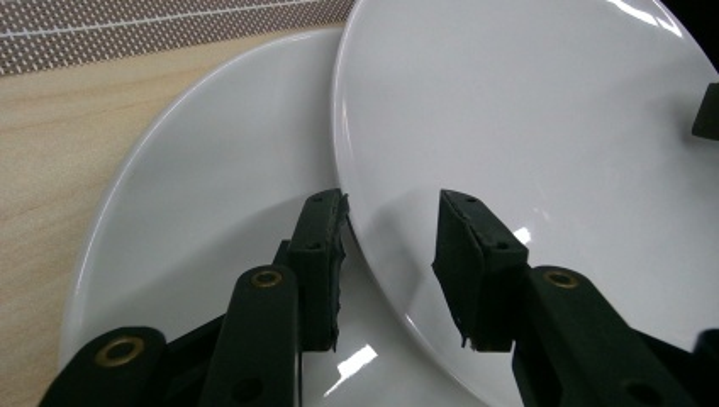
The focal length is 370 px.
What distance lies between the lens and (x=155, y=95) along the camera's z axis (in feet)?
0.400

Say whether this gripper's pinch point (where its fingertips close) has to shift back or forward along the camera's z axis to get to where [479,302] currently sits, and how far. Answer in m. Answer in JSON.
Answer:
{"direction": "back", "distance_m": 0.038}

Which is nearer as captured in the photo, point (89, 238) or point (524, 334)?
point (524, 334)

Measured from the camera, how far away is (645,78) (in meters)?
0.173

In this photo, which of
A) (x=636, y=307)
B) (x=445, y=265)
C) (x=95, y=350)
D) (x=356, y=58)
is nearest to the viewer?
(x=95, y=350)

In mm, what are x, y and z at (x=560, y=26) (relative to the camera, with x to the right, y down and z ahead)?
(92, -82, 168)

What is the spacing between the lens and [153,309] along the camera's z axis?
3.32 inches

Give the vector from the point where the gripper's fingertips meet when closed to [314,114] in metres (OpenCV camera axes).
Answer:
(-0.025, -0.038, 0.012)

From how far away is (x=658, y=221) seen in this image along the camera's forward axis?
0.529ft

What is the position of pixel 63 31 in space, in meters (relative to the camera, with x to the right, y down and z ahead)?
(-0.094, -0.055, 0.116)

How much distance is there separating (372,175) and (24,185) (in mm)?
95

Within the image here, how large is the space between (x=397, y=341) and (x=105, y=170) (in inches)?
3.84

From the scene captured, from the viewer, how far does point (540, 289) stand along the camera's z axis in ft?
0.220

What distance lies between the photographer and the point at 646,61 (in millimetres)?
175

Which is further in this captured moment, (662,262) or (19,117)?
(662,262)

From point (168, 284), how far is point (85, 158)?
52 mm

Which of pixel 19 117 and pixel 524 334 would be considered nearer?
pixel 524 334

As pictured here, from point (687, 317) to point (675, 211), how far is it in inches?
1.87

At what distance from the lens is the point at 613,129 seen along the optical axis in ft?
0.544

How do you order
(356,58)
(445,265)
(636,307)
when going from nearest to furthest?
(445,265)
(356,58)
(636,307)

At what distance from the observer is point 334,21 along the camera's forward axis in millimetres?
168

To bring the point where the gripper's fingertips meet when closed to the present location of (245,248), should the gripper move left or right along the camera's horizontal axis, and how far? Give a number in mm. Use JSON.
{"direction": "left", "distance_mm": 40}

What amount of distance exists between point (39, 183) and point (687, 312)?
231 mm

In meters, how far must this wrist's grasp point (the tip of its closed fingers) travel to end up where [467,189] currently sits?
0.031

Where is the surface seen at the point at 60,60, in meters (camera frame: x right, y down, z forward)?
(-0.093, -0.045, 0.113)

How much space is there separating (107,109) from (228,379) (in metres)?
0.104

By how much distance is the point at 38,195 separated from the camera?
10.0cm
